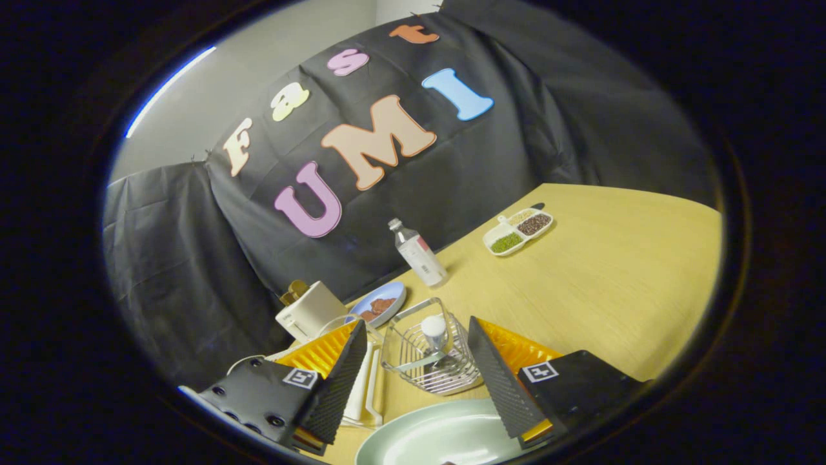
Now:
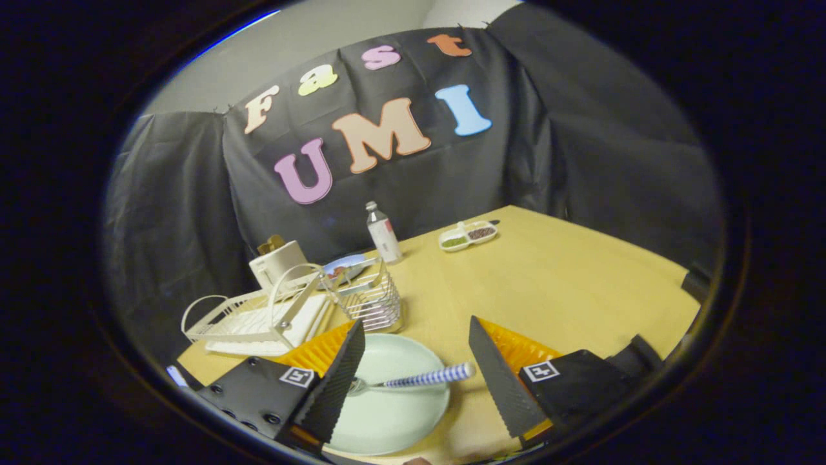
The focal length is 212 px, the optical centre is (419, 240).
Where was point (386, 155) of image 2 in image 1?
[392, 161]
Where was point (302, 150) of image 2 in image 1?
[298, 179]
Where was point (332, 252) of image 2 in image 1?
[363, 280]
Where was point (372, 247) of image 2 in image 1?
[406, 267]
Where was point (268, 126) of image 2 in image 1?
[253, 162]
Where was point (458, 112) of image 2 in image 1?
[454, 97]
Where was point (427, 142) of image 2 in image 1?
[432, 136]
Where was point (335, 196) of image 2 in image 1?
[349, 220]
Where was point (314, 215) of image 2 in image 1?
[333, 246]
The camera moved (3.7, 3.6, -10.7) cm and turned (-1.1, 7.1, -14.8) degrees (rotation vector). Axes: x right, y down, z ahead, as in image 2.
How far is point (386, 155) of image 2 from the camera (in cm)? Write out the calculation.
In image 1: (392, 161)
Lens distortion: too large to triangulate
Depth ≈ 83.8 cm
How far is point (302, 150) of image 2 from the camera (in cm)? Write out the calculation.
In image 1: (298, 179)
Lens distortion: too large to triangulate
Depth ≈ 85.1 cm
